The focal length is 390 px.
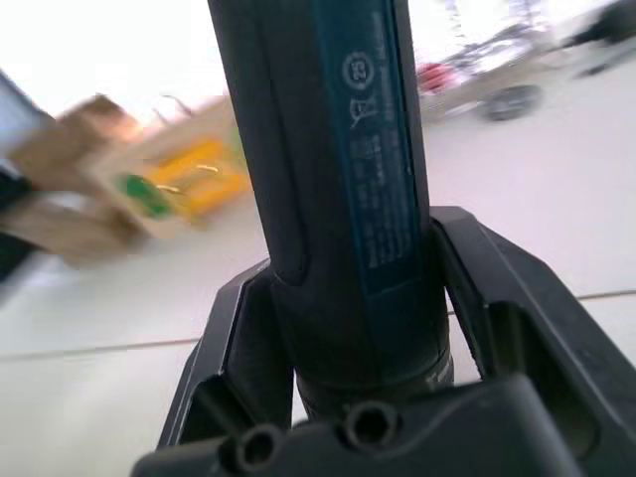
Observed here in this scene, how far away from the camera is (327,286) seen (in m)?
0.066

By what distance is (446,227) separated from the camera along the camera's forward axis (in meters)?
0.071

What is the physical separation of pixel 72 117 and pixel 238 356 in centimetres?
52.3

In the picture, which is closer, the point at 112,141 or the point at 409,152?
the point at 409,152

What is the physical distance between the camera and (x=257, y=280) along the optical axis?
0.077 meters

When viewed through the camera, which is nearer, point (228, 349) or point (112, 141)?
point (228, 349)

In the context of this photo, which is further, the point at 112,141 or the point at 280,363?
the point at 112,141

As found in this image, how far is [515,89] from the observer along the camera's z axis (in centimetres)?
37.5

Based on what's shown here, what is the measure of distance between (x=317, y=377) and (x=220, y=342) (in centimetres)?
2.1

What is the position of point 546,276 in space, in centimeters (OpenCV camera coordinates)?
(3.6, 0.6, 6.1)

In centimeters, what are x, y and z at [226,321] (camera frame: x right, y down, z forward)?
(-1.6, 1.5, 6.8)

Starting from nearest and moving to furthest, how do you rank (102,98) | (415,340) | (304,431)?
(304,431) → (415,340) → (102,98)

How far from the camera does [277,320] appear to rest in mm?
78

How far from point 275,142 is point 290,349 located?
41 millimetres

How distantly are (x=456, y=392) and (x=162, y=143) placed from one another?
44.7cm

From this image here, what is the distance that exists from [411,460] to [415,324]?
0.105 feet

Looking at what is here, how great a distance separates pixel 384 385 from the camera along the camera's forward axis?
7.2 cm

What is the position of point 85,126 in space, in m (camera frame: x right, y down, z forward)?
(-0.286, -0.134, 0.471)

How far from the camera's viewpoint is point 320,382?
75mm

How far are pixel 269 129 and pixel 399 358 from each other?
4.6cm

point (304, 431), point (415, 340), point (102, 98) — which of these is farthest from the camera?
point (102, 98)

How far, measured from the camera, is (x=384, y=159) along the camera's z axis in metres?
0.061

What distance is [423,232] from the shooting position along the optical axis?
2.73 inches
